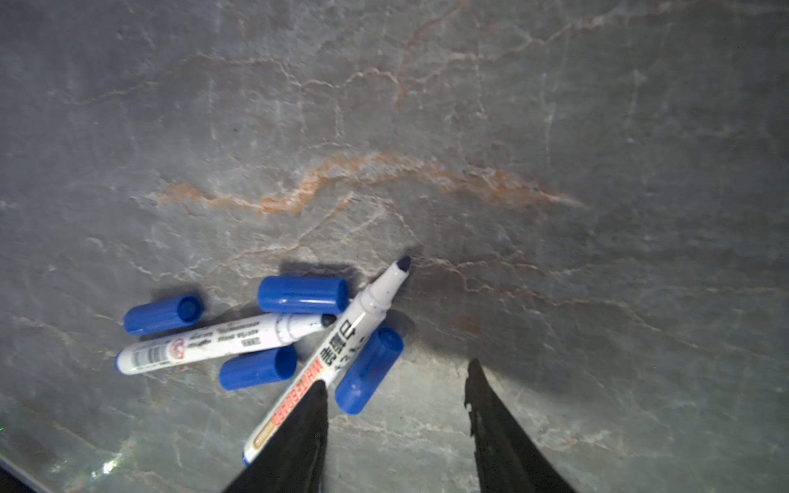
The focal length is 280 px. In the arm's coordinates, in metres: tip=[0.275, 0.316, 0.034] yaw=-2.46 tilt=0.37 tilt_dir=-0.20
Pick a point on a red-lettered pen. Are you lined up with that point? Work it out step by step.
Red-lettered pen: at (341, 341)
Spot straight below the gripper: (409, 356)
Offset right in the image: about -0.024 m
Offset up in the image: about 0.012 m
Image right, in the arm's axes = (cos(yaw), sin(yaw)) = (cos(-2.46), sin(-2.46)) = (-0.777, -0.630)
Image up, in the arm's axes = (-sin(yaw), cos(yaw)) = (0.630, -0.777)
Move = offset right * image right + offset up * image up = -0.024 * (-0.777, -0.630) + 0.012 * (0.630, -0.777) = (0.026, 0.006) m
Goal = tip + move = (0.275, 0.316) + (0.026, 0.006) = (0.301, 0.322) m
Distance to move = sqrt(0.026^2 + 0.006^2) = 0.027 m
Lined up (within 0.02 m)? 0.027 >= 0.02, so no
